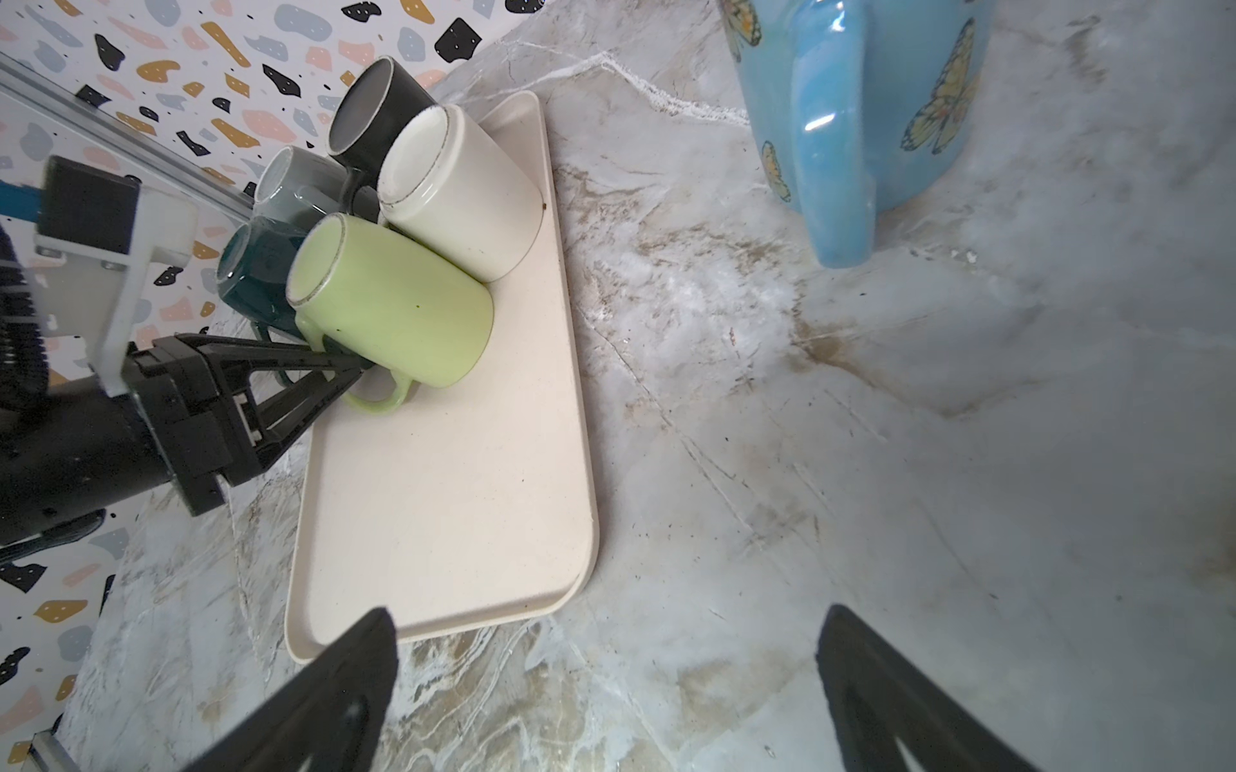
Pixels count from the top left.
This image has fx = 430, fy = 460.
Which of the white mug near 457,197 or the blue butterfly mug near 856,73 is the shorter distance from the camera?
blue butterfly mug

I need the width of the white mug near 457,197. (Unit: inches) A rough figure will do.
3

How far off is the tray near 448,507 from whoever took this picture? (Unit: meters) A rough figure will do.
0.28

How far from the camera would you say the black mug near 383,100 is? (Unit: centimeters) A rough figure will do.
29

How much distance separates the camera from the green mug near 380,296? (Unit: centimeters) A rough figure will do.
26

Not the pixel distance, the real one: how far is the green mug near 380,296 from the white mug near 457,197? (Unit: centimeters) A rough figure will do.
7

